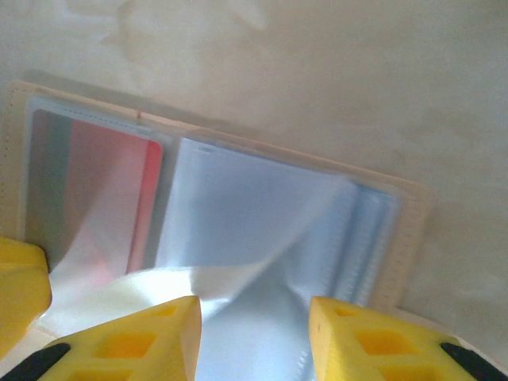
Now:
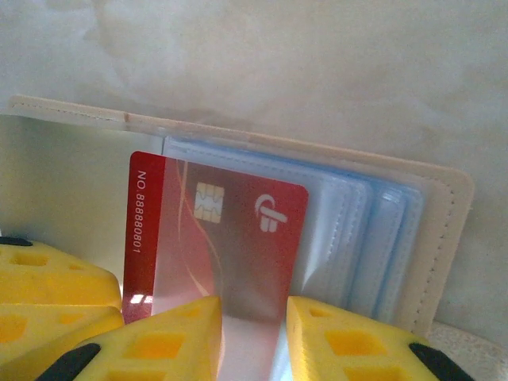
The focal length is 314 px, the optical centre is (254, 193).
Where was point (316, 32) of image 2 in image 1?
[318, 67]
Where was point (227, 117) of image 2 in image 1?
[235, 126]
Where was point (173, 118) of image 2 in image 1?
[184, 123]
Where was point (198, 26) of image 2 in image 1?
[218, 48]
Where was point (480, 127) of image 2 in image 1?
[437, 153]
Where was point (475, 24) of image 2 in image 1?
[435, 78]
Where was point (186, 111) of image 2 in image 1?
[197, 118]
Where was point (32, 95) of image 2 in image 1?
[33, 87]
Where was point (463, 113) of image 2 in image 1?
[426, 141]
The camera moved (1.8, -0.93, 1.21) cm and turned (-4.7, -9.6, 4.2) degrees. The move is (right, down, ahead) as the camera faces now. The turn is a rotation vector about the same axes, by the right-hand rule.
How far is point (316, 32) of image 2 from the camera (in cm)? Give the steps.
Same point in image 1: (318, 67)
Lens distortion: small
With the camera's turn undone = (318, 67) rotated by (4.7, 9.6, -4.2) degrees = (368, 22)
Disparity in x = 368 − 316 = 52 px
Pixels from centre = 368 − 254 = 114 px
Depth = (focal length × move right − pixels from centre × move ahead) ÷ disparity = (314 × 1.8 − 114 × 1.21) ÷ 52 = (565.2 − 137.94) ÷ 52 = 427.26 ÷ 52 = 8.2 cm
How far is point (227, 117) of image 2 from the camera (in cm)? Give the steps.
Same point in image 1: (235, 126)
Lens distortion: small
With the camera's turn undone = (235, 126) rotated by (4.7, 9.6, -4.2) degrees = (282, 98)
Disparity in x = 282 − 227 = 55 px
Pixels from centre = 282 − 254 = 28 px
Depth = (focal length × move right − pixels from centre × move ahead) ÷ disparity = (314 × 1.8 − 28 × 1.21) ÷ 55 = (565.2 − 33.88) ÷ 55 = 531.32 ÷ 55 = 9.7 cm
